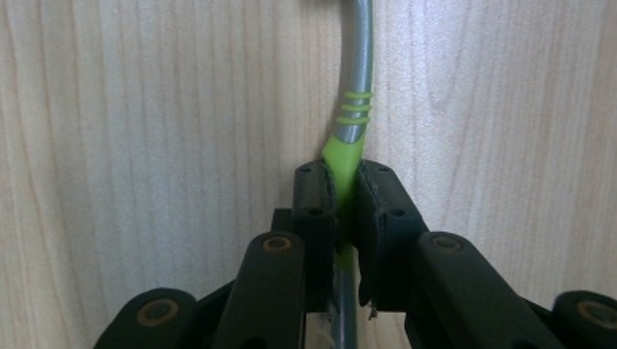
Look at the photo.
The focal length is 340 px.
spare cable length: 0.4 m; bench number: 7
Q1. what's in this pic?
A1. A black gripper is closed around a slim grey and green handle, which looks like a toothbrush's, over a light wood-grain surface.

Q2. From the spot at (x=390, y=32), how far is the toothbrush seen at (x=354, y=108), in mm? Roughly is fine.
A2. 25 mm.

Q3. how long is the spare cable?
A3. 0.4 m

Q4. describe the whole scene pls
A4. Two black jaws come in from the bottom of the frame and pinch a thin grey handle with bright green grip sections, probably a toothbrush. The background is a pale wood-grain surface with nothing else on it.

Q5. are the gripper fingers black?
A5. Yes, they're black.

